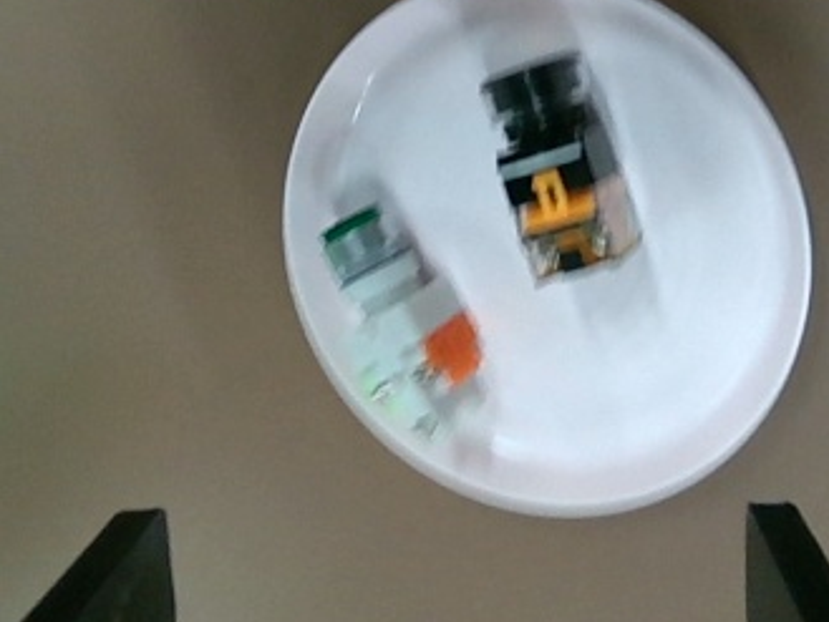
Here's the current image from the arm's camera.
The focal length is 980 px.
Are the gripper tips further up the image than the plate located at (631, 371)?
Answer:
no
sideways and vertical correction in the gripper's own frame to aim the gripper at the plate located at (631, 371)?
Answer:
right by 4.9 centimetres, down by 2.9 centimetres
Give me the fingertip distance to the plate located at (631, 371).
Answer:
about 17.4 centimetres
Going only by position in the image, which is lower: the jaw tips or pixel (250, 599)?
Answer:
pixel (250, 599)
